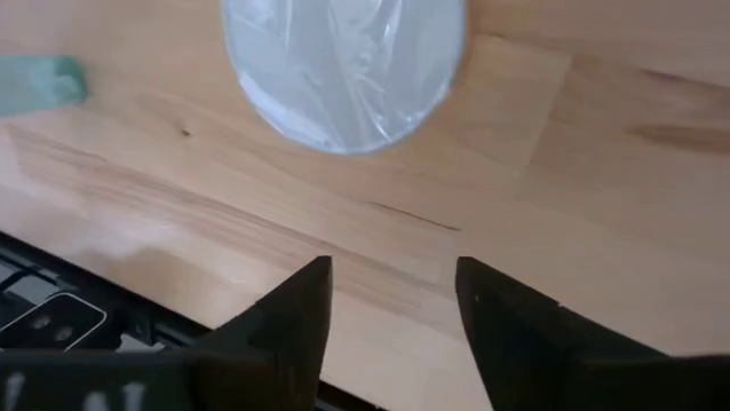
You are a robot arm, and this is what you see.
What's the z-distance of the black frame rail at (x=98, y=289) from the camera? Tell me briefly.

The estimated depth of the black frame rail at (x=98, y=289) from the camera is 23.9 cm.

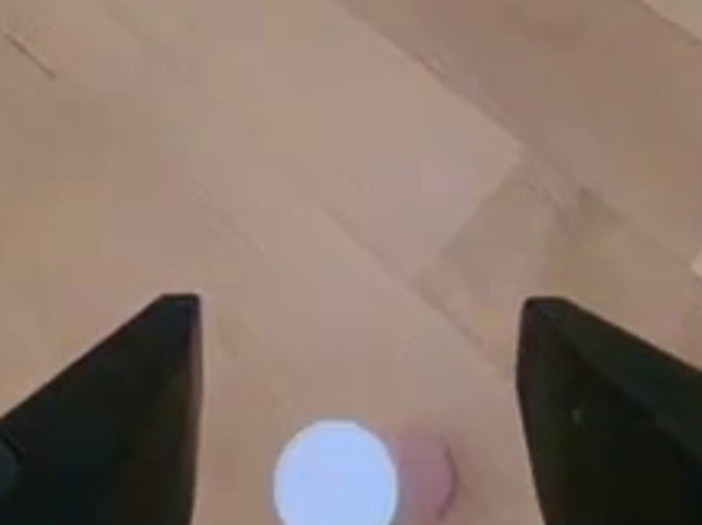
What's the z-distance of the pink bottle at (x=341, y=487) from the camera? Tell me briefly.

The estimated depth of the pink bottle at (x=341, y=487) from the camera is 21.6 cm.

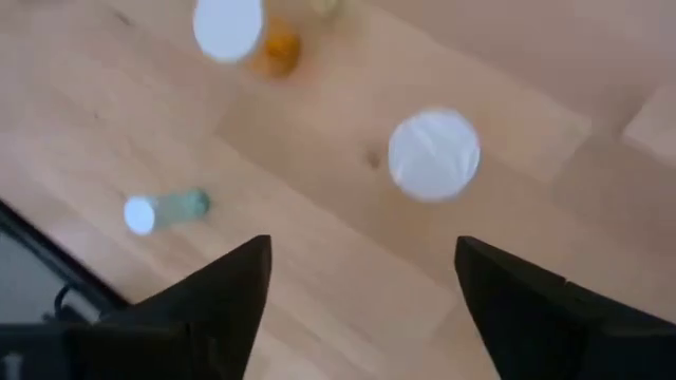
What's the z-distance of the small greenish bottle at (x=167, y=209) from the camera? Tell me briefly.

The estimated depth of the small greenish bottle at (x=167, y=209) from the camera is 24.2 cm.

